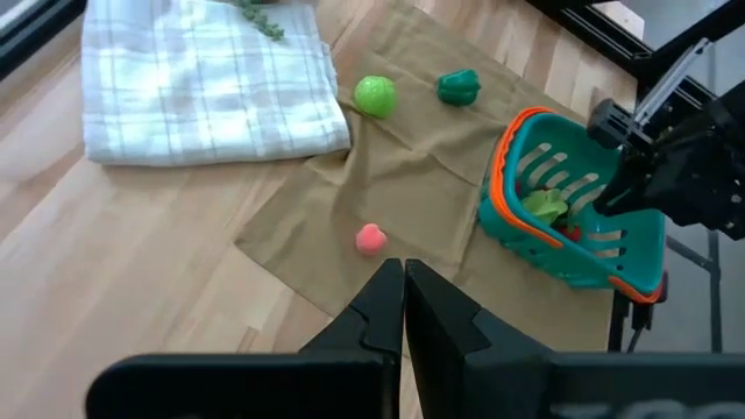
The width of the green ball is 0.050 m.
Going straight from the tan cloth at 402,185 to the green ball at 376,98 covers 0.107 m.
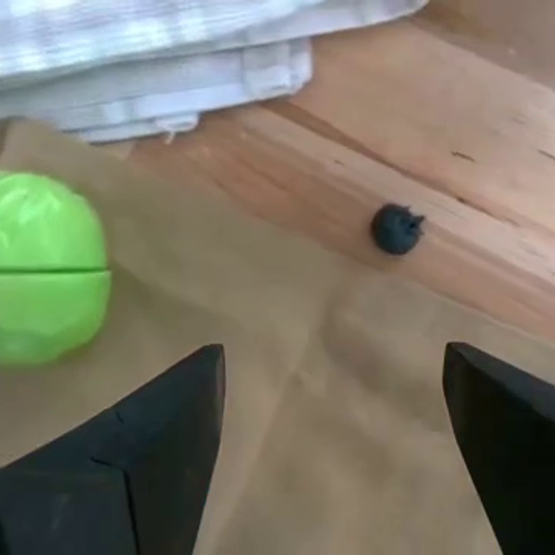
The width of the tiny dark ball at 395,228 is 0.015 m.
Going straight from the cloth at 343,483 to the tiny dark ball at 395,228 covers 0.077 m.
